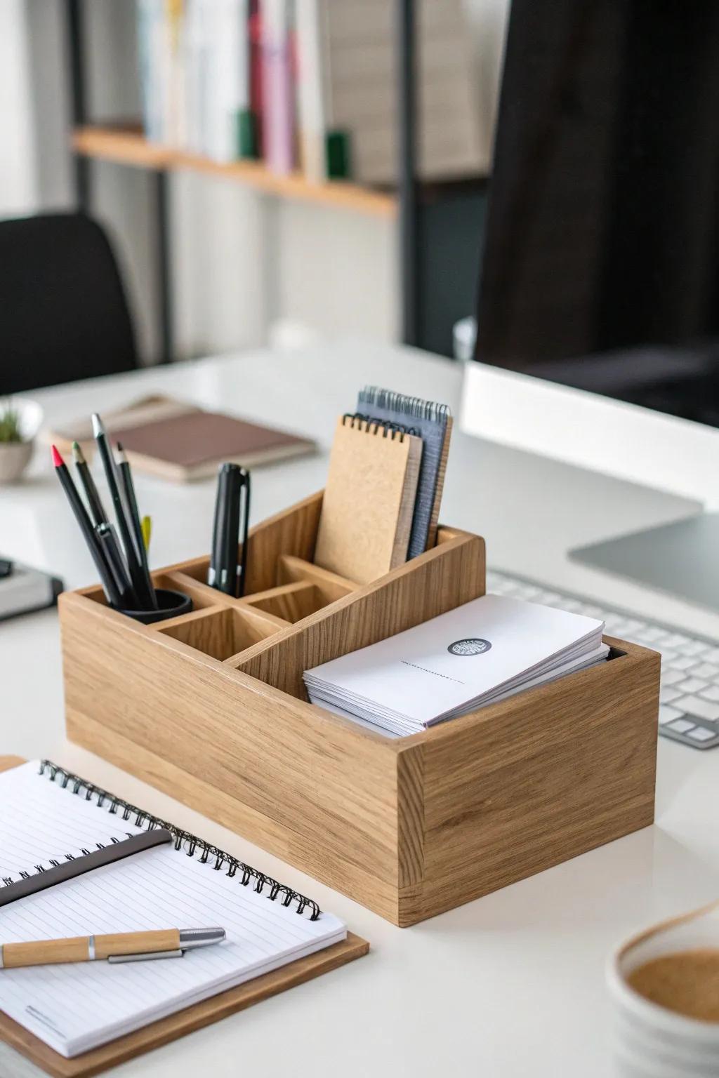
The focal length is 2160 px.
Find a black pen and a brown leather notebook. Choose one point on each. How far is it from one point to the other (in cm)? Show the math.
Black pen: pixel (121, 513), depth ~ 101.2 cm
Brown leather notebook: pixel (187, 438), depth ~ 147.2 cm
Difference across the image ~ 5.7 cm
Depth difference = 147.2 - 101.2 = 46.0 cm
Total distance = sqrt(difference across the image**2 + depth difference**2) = sqrt(5.7**2 + 46.0**2) = 46.4 cm
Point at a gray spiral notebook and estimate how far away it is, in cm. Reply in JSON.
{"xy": [432, 453], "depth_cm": 98.4}
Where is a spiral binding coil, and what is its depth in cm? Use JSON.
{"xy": [180, 842], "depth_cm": 92.2}
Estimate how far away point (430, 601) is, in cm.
98.9
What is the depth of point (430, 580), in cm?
98.3
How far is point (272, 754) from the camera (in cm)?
91.4
